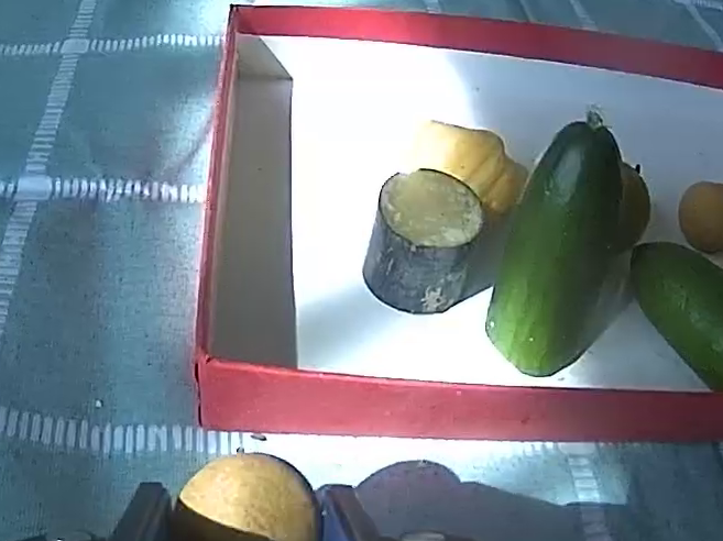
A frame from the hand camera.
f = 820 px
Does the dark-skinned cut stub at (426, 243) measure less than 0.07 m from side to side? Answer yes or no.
yes
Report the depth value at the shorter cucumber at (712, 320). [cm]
Somewhere near 23.1 cm.
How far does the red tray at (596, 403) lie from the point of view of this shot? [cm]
About 21.0 cm.
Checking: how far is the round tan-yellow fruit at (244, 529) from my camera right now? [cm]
Roughly 14.1 cm from the viewpoint.
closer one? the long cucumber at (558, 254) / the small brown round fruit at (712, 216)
Looks like the long cucumber.
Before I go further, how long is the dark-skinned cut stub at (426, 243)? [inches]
My estimate is 1.8 in.
